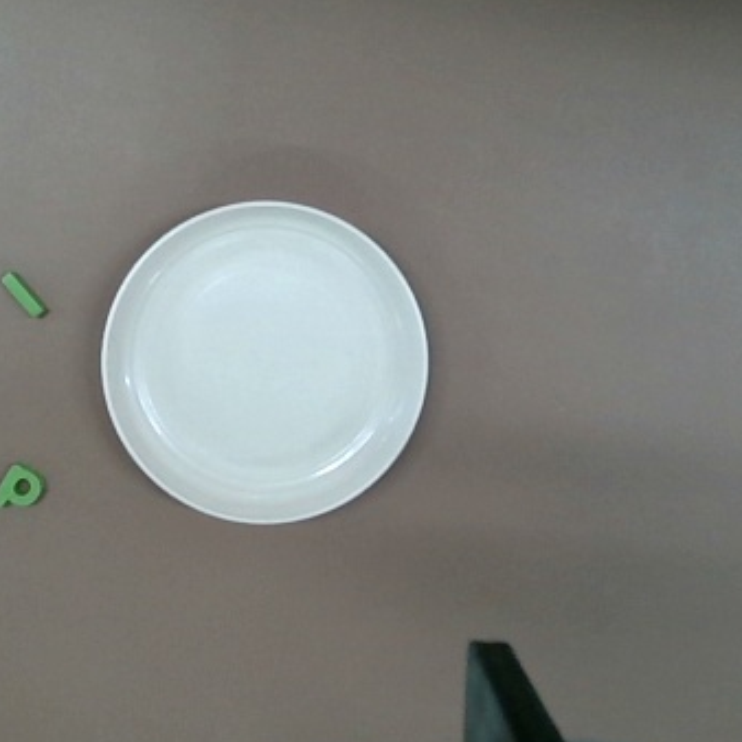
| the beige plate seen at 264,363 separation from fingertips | 0.378 m |
